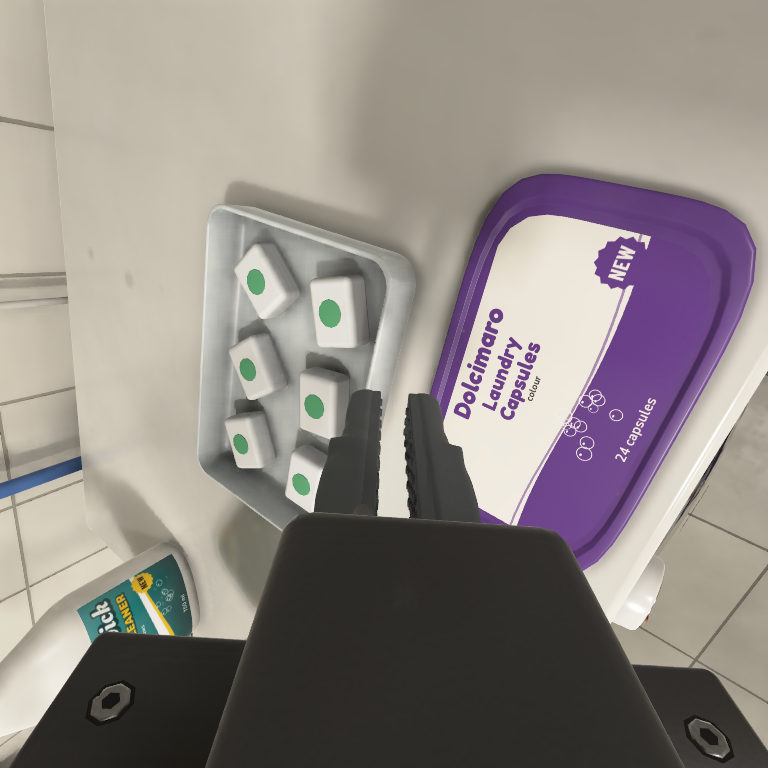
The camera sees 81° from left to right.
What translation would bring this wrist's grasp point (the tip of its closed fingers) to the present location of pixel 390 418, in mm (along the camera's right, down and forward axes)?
(1, 11, 105)

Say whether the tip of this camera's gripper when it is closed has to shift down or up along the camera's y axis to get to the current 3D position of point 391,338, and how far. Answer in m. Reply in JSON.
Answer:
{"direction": "up", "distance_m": 0.034}

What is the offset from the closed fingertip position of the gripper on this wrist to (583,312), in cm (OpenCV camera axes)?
(8.2, -4.1, 2.4)

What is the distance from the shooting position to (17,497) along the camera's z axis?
1.898ft

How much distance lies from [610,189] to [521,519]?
0.518 feet

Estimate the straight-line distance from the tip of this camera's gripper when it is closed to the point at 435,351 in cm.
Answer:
8.5

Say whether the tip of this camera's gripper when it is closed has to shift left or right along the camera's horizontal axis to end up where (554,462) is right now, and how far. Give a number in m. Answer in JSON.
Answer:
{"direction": "right", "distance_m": 0.078}

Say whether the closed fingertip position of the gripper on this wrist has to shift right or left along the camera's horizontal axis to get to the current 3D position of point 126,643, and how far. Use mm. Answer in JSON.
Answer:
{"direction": "left", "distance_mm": 36}

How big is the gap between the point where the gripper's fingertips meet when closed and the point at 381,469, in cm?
12.7

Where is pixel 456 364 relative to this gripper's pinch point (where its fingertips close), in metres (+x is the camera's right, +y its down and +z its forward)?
(0.034, -0.021, 0.063)

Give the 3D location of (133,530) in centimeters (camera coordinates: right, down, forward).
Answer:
(-28.9, 16.9, 51.7)

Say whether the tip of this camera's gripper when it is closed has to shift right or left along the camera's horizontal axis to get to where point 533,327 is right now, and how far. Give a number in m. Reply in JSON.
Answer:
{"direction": "right", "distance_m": 0.065}

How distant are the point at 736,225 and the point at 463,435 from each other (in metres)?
0.14

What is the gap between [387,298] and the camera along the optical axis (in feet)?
0.72

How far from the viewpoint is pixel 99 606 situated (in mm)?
391

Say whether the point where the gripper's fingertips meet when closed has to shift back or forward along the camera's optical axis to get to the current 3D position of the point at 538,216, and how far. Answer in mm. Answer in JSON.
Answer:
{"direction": "forward", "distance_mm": 25}

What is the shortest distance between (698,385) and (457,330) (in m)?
0.10

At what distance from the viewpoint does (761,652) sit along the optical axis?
0.95 meters

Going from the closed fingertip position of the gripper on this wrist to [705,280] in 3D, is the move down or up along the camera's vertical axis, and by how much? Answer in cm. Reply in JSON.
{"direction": "up", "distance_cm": 4.9}

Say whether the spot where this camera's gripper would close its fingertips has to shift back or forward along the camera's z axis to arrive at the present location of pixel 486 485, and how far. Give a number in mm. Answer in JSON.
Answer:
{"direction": "forward", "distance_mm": 71}
